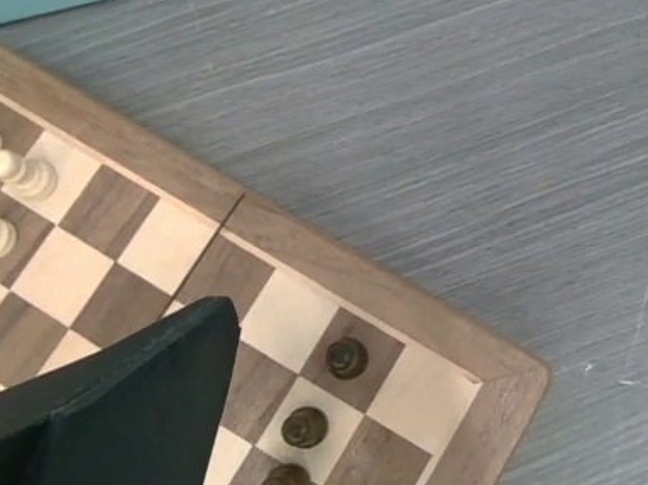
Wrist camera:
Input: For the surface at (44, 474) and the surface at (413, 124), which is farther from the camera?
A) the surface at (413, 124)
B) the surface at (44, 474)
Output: A
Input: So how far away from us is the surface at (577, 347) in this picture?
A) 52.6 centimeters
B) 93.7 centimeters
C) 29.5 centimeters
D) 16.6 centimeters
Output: C
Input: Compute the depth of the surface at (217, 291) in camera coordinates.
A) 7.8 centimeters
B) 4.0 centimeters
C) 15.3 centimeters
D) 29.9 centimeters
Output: D
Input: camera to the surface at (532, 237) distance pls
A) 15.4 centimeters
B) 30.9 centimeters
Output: B
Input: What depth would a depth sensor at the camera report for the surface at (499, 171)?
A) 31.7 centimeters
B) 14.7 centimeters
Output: A
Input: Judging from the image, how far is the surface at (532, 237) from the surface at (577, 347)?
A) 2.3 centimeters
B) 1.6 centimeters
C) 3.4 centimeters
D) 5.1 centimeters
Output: D
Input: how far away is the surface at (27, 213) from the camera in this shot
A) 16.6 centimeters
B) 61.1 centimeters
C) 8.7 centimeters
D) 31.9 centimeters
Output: D
